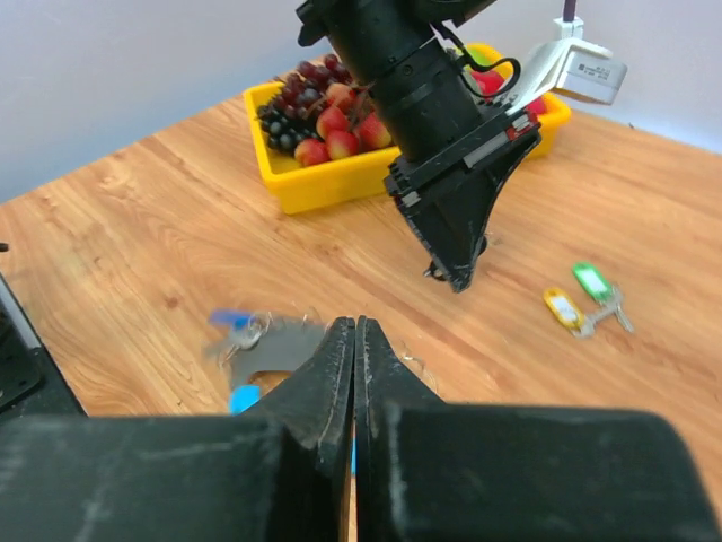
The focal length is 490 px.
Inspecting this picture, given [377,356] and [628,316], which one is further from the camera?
[628,316]

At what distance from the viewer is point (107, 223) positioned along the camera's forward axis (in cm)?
59.2

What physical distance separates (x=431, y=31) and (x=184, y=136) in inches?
21.50

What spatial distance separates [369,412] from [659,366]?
407mm

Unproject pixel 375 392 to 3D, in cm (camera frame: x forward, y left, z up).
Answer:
(8.6, -0.2, -2.2)

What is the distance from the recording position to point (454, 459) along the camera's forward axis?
3.2cm

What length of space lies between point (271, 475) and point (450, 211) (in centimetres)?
30.5

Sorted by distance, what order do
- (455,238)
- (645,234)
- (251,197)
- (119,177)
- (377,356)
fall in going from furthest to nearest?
(119,177)
(251,197)
(645,234)
(455,238)
(377,356)

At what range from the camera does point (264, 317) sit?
464mm

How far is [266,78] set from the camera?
0.891m

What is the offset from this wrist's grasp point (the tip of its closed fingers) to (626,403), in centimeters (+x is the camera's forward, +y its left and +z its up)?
(22.7, -21.4, -8.6)

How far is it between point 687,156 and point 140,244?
0.669 m

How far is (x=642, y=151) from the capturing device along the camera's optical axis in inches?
24.04

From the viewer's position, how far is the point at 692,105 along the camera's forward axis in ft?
1.994

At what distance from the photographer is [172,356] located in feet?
1.448

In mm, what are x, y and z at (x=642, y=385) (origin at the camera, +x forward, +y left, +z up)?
(387, -224, -91)

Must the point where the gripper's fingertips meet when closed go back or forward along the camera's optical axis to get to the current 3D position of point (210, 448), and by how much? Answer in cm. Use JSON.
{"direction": "back", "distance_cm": 11.7}

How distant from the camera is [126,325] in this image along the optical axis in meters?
0.471

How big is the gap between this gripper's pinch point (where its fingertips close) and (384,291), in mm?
329

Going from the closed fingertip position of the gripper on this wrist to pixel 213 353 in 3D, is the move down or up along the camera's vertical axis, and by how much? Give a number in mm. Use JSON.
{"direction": "down", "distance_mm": 58}

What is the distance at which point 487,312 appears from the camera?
1.475 feet

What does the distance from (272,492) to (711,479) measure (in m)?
0.406

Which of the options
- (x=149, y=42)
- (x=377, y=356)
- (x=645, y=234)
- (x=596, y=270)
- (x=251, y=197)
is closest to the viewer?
(x=377, y=356)

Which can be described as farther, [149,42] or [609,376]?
[149,42]

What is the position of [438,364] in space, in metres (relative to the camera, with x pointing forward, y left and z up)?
(0.415, -0.066, -0.080)

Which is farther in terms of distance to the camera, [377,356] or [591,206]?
[591,206]

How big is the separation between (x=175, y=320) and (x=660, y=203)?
534 millimetres
